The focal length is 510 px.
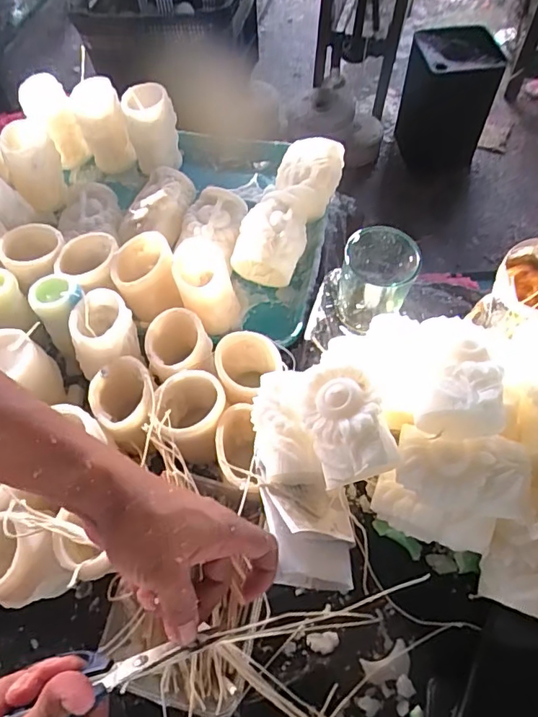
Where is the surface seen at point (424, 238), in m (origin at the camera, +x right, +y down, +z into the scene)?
(0.512, -0.395, 1.685)

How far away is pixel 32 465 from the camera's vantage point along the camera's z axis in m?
0.31

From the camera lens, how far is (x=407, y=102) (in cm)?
168.1

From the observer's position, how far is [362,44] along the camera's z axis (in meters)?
1.71

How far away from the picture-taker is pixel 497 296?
47.0 cm

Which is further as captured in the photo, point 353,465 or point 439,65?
point 439,65

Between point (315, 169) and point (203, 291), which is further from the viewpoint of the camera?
point (315, 169)

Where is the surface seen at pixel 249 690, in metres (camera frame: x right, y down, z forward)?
(-0.015, 0.256, 0.394)

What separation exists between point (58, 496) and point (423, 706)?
0.32 metres

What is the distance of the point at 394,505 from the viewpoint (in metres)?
0.43

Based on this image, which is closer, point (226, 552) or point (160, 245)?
point (226, 552)

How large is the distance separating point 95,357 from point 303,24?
247.2 cm

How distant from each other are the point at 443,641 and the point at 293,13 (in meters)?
2.76

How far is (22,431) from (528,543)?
382mm

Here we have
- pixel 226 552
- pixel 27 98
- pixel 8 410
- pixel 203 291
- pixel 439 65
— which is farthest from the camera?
pixel 439 65

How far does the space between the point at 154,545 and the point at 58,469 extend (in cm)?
7.6

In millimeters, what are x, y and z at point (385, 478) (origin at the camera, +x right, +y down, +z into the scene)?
(100, 103, 439)

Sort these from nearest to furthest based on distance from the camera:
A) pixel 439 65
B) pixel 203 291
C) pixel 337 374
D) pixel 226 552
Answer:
pixel 226 552 < pixel 337 374 < pixel 203 291 < pixel 439 65

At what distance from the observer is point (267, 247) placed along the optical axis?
1.964 ft

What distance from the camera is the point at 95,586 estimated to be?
0.48 metres

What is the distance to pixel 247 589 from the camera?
1.202ft

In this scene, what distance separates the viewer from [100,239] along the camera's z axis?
1.890 feet

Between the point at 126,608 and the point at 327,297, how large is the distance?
367 millimetres
